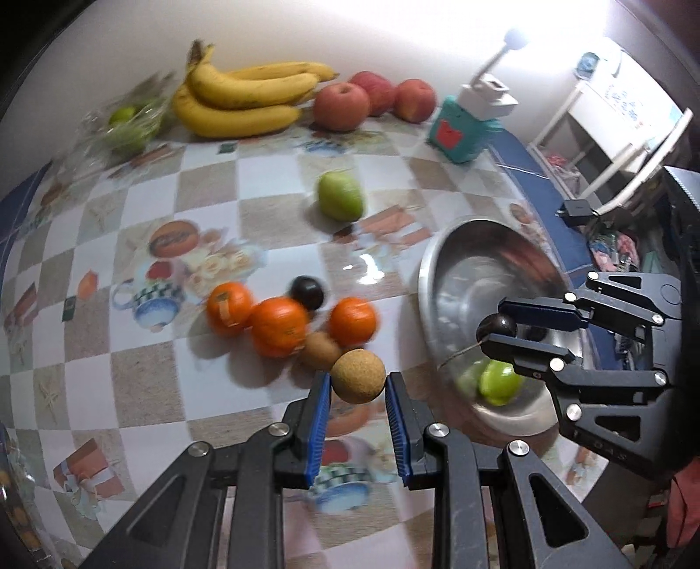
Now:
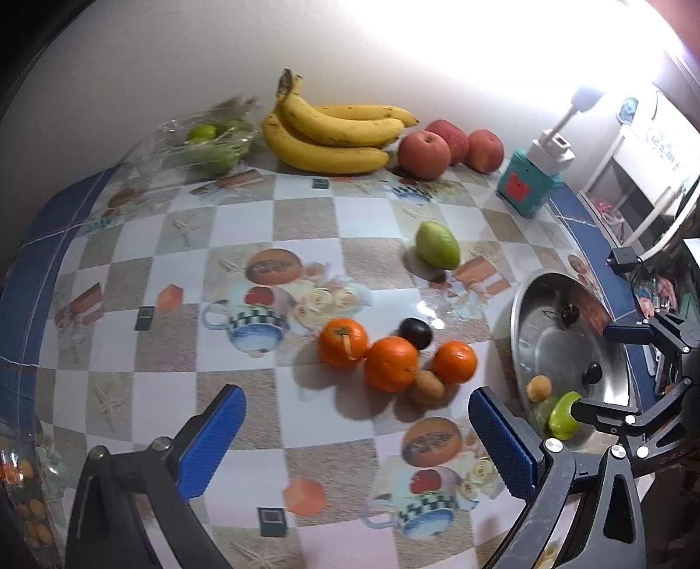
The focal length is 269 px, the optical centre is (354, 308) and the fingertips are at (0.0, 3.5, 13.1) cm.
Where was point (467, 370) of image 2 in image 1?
[363, 329]
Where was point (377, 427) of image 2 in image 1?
[273, 395]
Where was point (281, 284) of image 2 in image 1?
[180, 255]
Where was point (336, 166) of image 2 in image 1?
[243, 128]
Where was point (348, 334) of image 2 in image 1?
[228, 298]
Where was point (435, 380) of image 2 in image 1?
[327, 342]
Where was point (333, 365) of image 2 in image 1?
[223, 332]
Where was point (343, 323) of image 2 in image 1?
[227, 287]
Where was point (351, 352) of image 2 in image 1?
[230, 317]
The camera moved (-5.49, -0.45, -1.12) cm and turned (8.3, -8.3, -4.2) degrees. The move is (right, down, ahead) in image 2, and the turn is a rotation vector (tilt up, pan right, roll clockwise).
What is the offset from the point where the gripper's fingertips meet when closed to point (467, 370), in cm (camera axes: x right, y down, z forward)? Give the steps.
In image 1: (363, 329)
Lens distortion: too large to triangulate
Depth ≈ 18.9 cm
Right of the camera ≈ 8.6 cm
Down from the camera ≈ 4.7 cm
Offset = (right, down, depth) − fingertips = (8.6, 4.7, 18.9) − (0.0, 3.5, 13.1) = (8.6, 1.2, 5.8) cm
Would closing now pinch that exact spot? no
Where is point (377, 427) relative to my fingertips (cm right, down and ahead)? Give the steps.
In image 1: (273, 395)
Lens distortion: too large to triangulate
Depth ≈ 18.7 cm
Right of the camera ≈ 1.7 cm
Down from the camera ≈ 8.9 cm
Offset = (right, down, depth) − fingertips = (1.7, 8.9, 18.7) − (0.0, 3.5, 13.1) = (1.7, 5.4, 5.6) cm
Would closing now pinch that exact spot? no
